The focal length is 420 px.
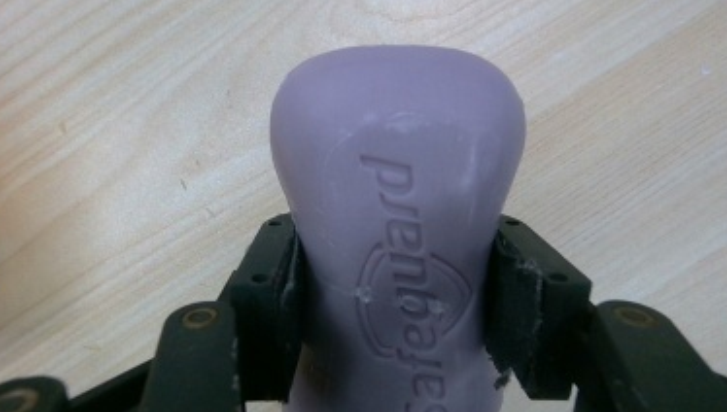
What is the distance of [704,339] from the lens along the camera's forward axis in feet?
0.553

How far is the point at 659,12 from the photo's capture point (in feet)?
0.551

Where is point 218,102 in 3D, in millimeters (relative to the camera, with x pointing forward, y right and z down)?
(157, -54, -39)

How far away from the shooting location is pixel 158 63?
155 millimetres

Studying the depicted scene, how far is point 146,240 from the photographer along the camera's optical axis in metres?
0.155

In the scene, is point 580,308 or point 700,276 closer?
point 580,308

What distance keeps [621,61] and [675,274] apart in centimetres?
8.7

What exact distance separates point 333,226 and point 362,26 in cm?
11.5

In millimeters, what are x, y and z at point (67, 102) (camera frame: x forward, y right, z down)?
(153, -109, -38)

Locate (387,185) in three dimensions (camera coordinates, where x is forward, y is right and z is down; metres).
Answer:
(0.066, 0.004, -0.003)

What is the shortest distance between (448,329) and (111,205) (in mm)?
137

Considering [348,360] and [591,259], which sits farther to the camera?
[591,259]

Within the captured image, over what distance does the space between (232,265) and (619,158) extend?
15.5 centimetres

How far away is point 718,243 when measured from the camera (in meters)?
0.169

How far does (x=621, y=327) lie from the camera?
63 millimetres

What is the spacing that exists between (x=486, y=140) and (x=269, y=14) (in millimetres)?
123

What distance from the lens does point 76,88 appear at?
0.153m

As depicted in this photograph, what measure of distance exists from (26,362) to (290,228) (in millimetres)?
137

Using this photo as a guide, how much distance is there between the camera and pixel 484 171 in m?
0.068

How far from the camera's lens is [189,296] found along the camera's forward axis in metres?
0.156

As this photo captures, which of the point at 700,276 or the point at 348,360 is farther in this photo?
the point at 700,276
